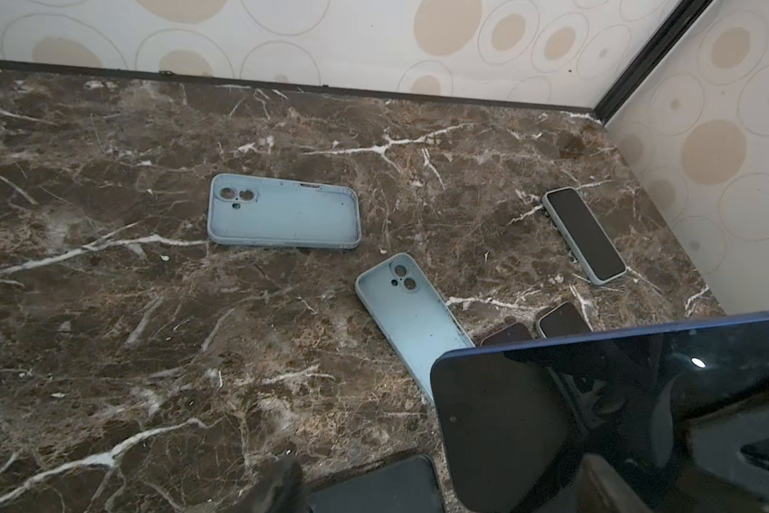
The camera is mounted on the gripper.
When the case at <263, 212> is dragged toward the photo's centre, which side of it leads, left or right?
right
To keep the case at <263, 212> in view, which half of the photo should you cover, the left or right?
right
